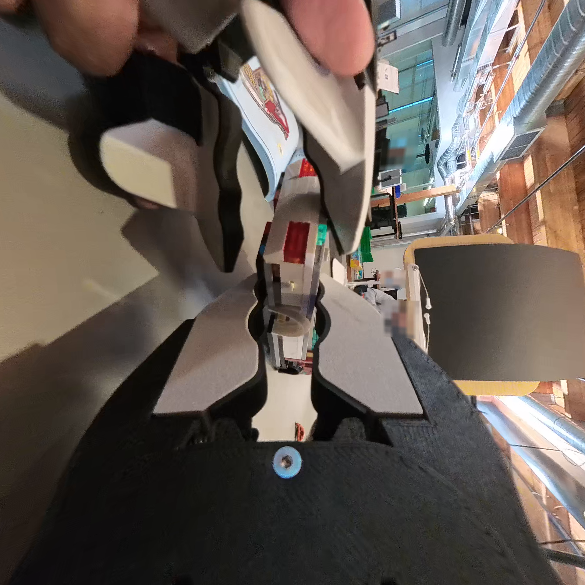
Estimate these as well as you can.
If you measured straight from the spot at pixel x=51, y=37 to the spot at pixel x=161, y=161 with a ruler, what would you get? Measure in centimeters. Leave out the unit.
4.2

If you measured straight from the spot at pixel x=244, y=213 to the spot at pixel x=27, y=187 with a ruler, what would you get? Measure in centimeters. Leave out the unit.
13.7

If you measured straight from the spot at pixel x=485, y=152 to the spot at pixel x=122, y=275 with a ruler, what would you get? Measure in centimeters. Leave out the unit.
579.4

